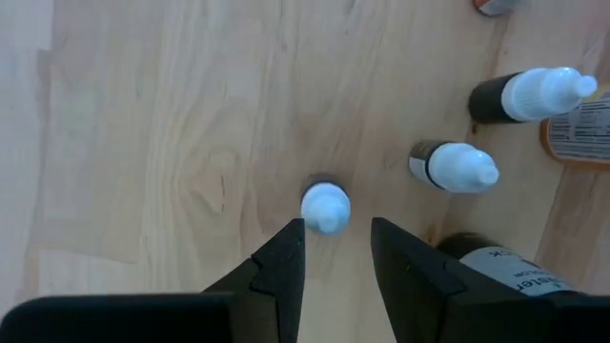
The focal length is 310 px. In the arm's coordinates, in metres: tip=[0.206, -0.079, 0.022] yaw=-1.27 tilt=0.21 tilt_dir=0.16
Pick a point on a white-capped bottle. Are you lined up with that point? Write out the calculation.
White-capped bottle: pixel (325, 206)
Going straight down, the gripper lands at: (336, 228)
Offset right in the picture ≈ -0.004 m
Offset up in the picture ≈ 0.008 m
Picture right, in the arm's axes = (cos(yaw), sin(yaw)) = (cos(-1.27), sin(-1.27)) = (0.296, -0.955)
Picture up, in the arm's axes = (-sin(yaw), cos(yaw)) = (0.955, 0.296)
Move = offset right × picture right + offset up × picture up = -0.004 × (0.296, -0.955) + 0.008 × (0.955, 0.296) = (0.006, 0.006) m
New position = tip + move = (0.206, -0.079) + (0.006, 0.006) = (0.212, -0.073) m
Length of the move = √(0.006² + 0.006²) = 0.008 m
Lined up (within 0.02 m)? 0.008 < 0.02, so yes
